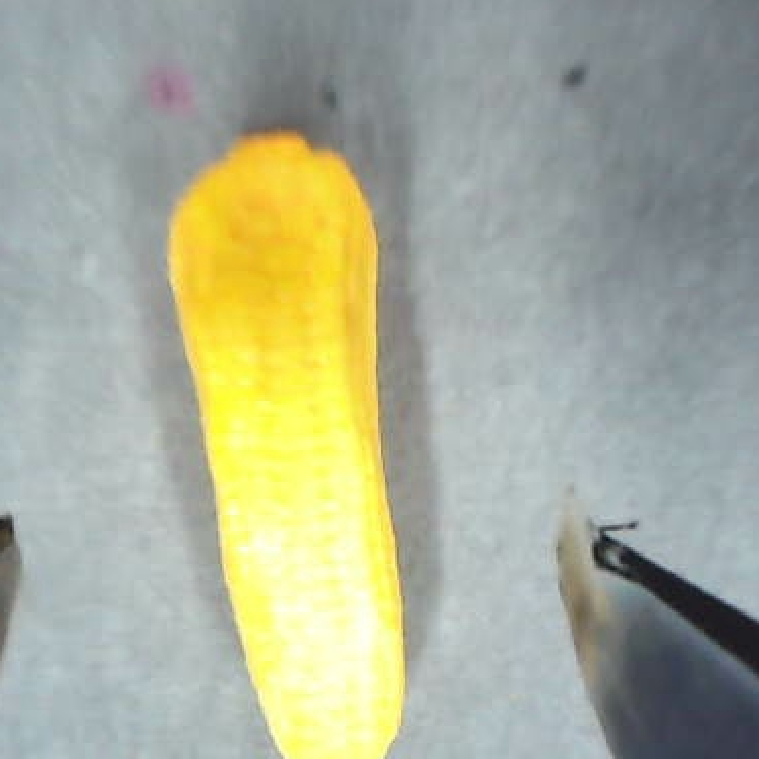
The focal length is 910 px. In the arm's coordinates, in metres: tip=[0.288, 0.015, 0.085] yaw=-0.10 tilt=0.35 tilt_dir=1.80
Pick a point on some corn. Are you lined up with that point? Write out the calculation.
Corn: at (285, 513)
Going straight down, the gripper lands at: (319, 493)
Error right in the picture ≈ -0.006 m
Error up in the picture ≈ -0.004 m
Picture right, in the arm's axes = (cos(yaw), sin(yaw)) = (cos(-0.10), sin(-0.10)) = (0.995, -0.100)
Picture up, in the arm's axes = (-sin(yaw), cos(yaw)) = (0.100, 0.995)
Move = error right * picture right + error up * picture up = -0.006 * (0.995, -0.100) + (-0.004) * (0.100, 0.995) = (-0.006, -0.003) m
New position = tip + move = (0.288, 0.015) + (-0.006, -0.003) = (0.282, 0.012) m
Distance to move = sqrt((-0.006)^2 + (-0.003)^2) = 0.007 m
Lined up (within 0.02 m)? 0.007 < 0.02, so yes
